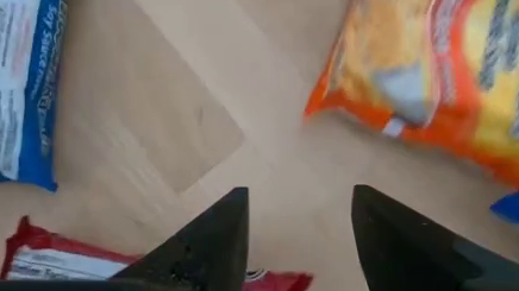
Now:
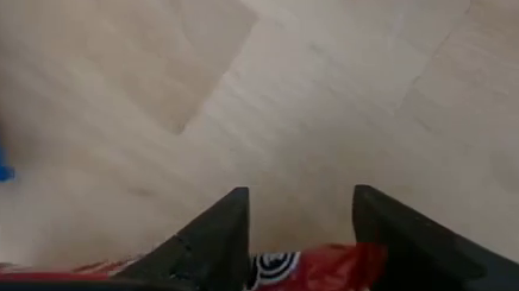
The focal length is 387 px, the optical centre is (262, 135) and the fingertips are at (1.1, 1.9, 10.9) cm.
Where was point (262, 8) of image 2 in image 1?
[249, 136]
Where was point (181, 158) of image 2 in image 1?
[174, 209]
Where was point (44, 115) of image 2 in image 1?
[90, 157]
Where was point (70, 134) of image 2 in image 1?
[105, 174]
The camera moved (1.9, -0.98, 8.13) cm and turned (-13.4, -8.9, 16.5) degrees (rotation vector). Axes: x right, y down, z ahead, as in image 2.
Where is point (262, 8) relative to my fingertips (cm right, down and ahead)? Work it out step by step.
Same point in image 1: (249, 136)
Lens distortion: small
Without the rotation = (249, 136) rotated by (13.4, 8.9, -16.5) degrees = (297, 40)
Parallax in x = 297 − 262 = 35 px
Pixels from centre = 297 − 262 = 35 px
Depth = (focal length × move right − pixels from centre × move ahead) / parallax = (387 × 1.9 − 35 × 8.13) / 35 = (735.3 − 284.55) / 35 = 450.75 / 35 = 12.9 cm
Right of the camera = (x − centre x) × depth / focal length = (262 − 262) × 12.9 / 387 = 0.0 cm
Down from the camera = (y − centre y) × depth / focal length = (8 − 135) × 12.9 / 387 = -4.2 cm
From the fingertips = (right, down, depth) − fingertips = (0.0, -4.2, 12.9) − (1.1, 1.9, 10.9) = (-1.1, -6.1, 2.0) cm
Between the fingers? no
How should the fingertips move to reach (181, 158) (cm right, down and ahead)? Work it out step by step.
Same point in image 1: (174, 209)
Lens distortion: small
Without the rotation = (174, 209) rotated by (13.4, 8.9, -16.5) degrees = (247, 131)
Parallax in x = 247 − 181 = 66 px
Pixels from centre = 247 − 262 = -15 px
Depth = (focal length × move right − pixels from centre × move ahead) / parallax = (387 × 1.9 − (-15) × 8.13) / 66 = (735.3 − (-121.95)) / 66 = 857.25 / 66 = 13.0 cm
Right of the camera = (x − centre x) × depth / focal length = (181 − 262) × 13.0 / 387 = -2.7 cm
Down from the camera = (y − centre y) × depth / focal length = (158 − 135) × 13.0 / 387 = 0.8 cm
From the fingertips = (right, down, depth) − fingertips = (-2.7, 0.8, 13.0) − (1.1, 1.9, 10.9) = (-3.8, -1.1, 2.1) cm
Between the fingers? no
